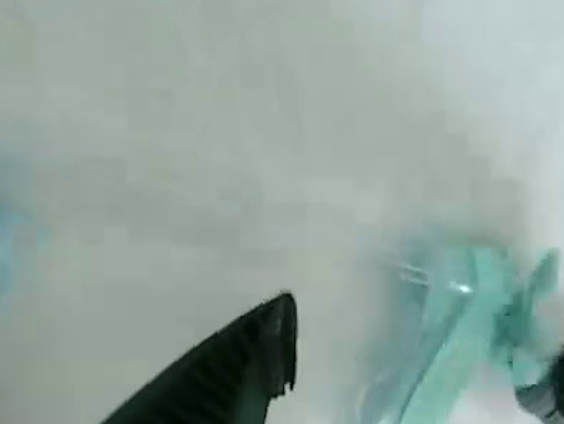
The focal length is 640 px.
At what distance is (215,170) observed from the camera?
15.2cm

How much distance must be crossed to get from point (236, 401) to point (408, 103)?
0.242 ft

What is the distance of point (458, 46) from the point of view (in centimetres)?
13.7

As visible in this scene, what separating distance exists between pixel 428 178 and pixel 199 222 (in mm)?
55

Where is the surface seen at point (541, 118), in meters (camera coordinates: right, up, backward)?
(0.058, 0.021, -0.141)

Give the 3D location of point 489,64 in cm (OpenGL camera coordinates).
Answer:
(4.5, 3.2, -13.8)

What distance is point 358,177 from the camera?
147mm

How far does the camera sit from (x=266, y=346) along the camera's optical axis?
0.393 feet

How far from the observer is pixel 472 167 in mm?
144

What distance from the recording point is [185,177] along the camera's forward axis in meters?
0.153

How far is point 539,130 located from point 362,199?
0.043m

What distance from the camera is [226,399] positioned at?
0.106 m

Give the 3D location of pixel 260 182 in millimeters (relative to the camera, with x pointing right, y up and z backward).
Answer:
(-5, 7, -151)

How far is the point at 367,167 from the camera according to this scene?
0.146 metres

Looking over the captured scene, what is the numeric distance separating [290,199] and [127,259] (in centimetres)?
4.3

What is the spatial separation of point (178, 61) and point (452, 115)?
6.1 centimetres

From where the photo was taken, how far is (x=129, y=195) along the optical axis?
6.05 inches
